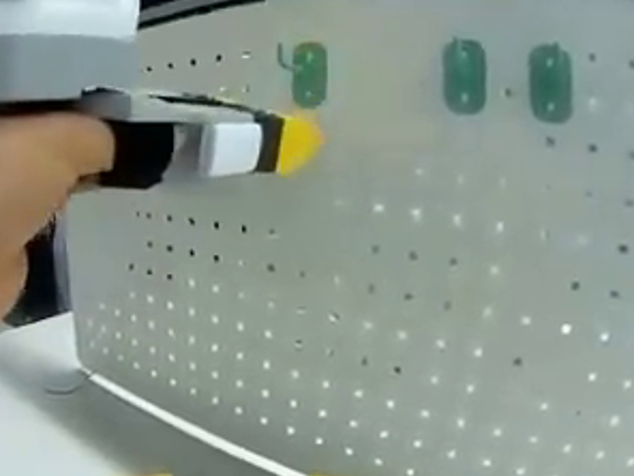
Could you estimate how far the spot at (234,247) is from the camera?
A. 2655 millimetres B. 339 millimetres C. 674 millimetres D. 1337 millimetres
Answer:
B. 339 millimetres
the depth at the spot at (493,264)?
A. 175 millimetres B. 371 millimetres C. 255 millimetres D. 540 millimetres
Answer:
C. 255 millimetres
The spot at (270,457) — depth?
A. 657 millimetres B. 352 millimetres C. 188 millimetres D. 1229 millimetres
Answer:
B. 352 millimetres
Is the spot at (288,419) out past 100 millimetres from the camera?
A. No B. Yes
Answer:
B. Yes
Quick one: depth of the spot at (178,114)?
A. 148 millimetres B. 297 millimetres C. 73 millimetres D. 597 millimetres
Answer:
A. 148 millimetres
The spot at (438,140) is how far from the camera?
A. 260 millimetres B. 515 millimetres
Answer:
A. 260 millimetres
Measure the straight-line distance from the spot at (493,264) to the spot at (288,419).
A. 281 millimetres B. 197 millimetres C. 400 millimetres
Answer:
B. 197 millimetres
